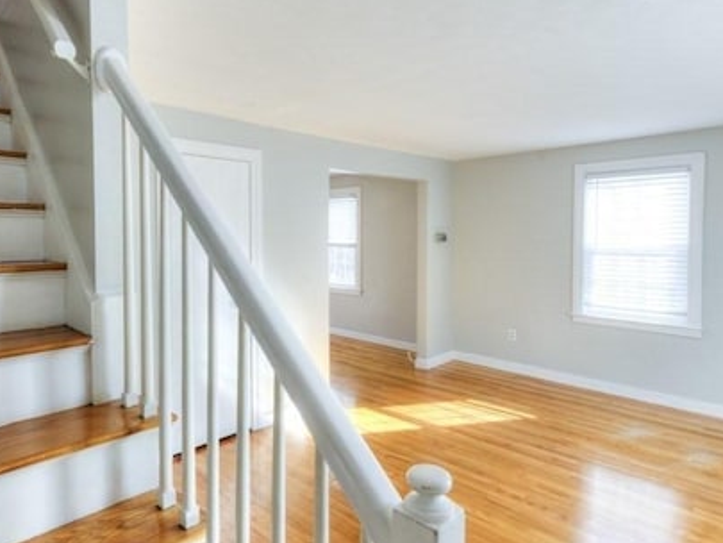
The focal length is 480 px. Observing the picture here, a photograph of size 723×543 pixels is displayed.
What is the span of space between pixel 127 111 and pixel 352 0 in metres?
0.94

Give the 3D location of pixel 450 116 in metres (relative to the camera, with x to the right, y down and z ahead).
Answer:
(0.63, -1.11, 3.42)

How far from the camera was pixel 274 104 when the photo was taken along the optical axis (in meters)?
3.01

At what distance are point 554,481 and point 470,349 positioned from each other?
258cm

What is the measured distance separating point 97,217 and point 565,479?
292cm

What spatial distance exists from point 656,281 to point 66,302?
4.45 m

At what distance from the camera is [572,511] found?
8.76 feet

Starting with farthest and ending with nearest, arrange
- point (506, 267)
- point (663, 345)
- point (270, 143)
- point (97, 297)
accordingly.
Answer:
point (506, 267) > point (663, 345) > point (270, 143) > point (97, 297)

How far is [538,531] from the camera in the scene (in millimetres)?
2482

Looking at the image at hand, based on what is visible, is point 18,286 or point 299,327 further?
point 299,327

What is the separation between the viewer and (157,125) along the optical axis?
42.4 inches

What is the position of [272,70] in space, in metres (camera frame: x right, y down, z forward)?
(-0.46, -1.03, 2.37)

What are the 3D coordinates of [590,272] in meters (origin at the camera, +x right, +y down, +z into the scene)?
(2.10, -0.01, 4.62)

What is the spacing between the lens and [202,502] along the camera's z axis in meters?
2.36

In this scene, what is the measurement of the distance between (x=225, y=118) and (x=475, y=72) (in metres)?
1.76

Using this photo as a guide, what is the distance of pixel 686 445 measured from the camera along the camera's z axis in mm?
3517

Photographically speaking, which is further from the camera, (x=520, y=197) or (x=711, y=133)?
(x=520, y=197)

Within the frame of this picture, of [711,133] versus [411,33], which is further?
[711,133]

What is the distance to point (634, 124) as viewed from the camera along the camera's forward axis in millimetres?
3732

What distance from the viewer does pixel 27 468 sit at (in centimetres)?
100

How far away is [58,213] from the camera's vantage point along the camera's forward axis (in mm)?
1418

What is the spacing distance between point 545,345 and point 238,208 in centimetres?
332

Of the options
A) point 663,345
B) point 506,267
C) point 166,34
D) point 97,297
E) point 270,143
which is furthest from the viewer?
point 506,267
